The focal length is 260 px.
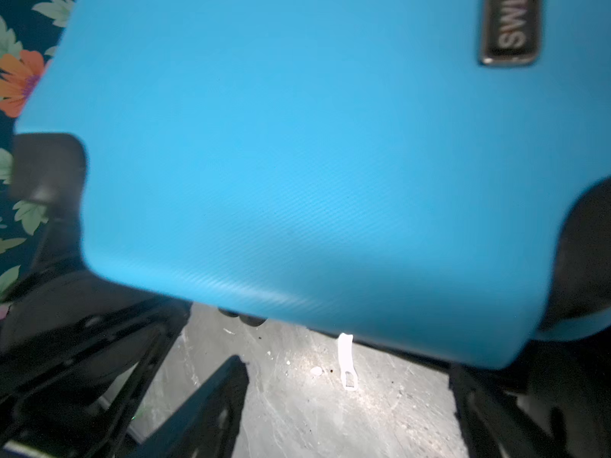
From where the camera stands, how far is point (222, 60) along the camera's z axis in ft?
0.307

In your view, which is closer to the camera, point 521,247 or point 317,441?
point 521,247

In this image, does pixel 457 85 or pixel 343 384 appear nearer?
pixel 457 85

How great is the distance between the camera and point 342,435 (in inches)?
10.78

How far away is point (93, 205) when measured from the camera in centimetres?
10.7

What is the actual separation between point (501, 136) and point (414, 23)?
42 millimetres

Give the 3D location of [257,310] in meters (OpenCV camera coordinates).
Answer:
(-0.014, 0.024, 0.085)

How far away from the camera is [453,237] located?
6.6cm

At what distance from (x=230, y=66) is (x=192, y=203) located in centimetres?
4.6

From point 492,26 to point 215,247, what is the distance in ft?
0.343

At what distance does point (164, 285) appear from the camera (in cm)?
9.6

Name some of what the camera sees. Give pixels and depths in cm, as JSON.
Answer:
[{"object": "blue luggage", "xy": [320, 159], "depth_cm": 7.9}, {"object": "table", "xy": [299, 416], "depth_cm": 29.6}]

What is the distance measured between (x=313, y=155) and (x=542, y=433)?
3.51 inches

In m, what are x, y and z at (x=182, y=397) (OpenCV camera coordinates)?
(-0.155, 0.204, 0.368)

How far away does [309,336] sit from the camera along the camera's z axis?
302 mm

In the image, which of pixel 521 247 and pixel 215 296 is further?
pixel 215 296

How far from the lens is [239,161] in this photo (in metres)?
0.087

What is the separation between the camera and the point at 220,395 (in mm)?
81
